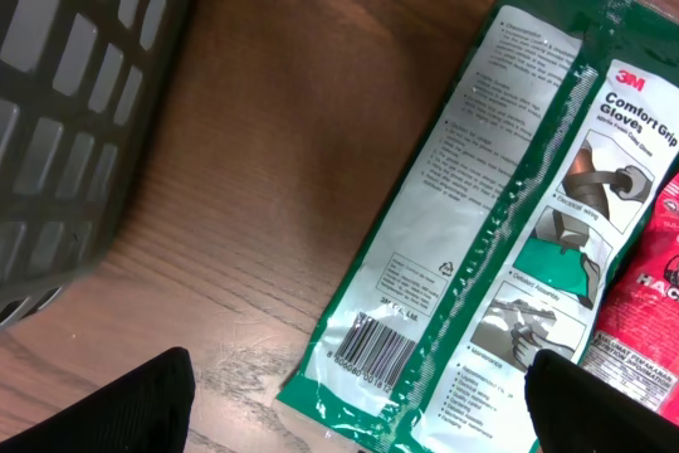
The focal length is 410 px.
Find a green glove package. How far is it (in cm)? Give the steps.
Location: (587, 89)
Edges: (405, 172), (608, 283)
Apparent size = sqrt((608 - 405)^2 + (283 - 172)^2) = 231 px
Physical size: about 12.7 cm
Depth = focal length * physical size / apparent size = 410 * 12.7 / 231 = 22.5 cm
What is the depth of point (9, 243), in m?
0.142
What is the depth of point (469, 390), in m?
0.221
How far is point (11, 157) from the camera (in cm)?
12.8
